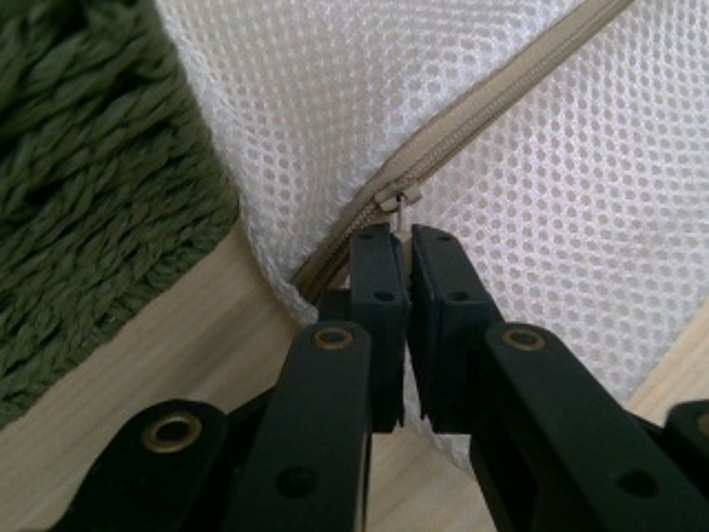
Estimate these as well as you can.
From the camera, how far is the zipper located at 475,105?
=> 4.6in
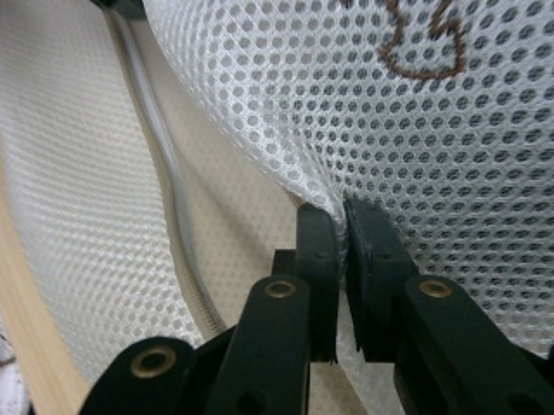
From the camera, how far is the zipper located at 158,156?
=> 6.6in
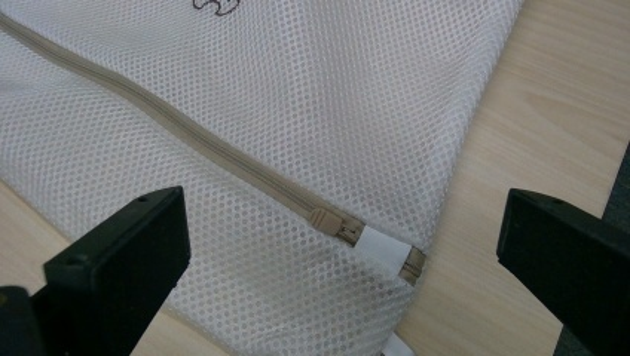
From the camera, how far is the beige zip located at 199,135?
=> 7.8in
